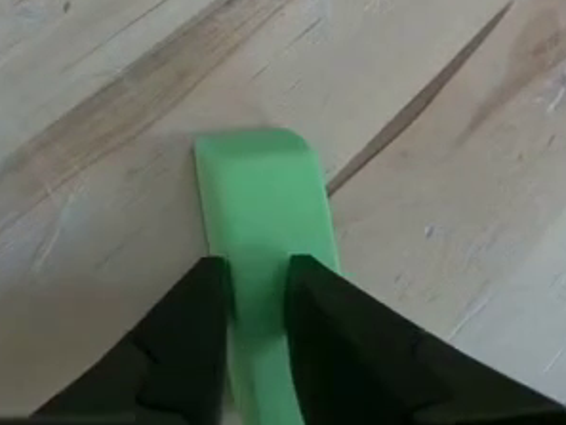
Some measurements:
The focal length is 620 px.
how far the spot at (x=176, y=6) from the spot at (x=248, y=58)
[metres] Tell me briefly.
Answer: Close to 0.017 metres.
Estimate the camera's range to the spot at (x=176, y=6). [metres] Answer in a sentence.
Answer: It's roughly 0.117 metres from the lens.
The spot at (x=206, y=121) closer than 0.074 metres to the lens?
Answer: No.
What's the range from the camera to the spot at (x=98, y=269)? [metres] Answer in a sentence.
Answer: I'd say 0.102 metres.
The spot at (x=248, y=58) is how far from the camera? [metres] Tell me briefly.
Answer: Depth: 0.122 metres.
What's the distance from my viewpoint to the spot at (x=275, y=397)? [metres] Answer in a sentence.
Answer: The spot at (x=275, y=397) sits about 0.101 metres away.
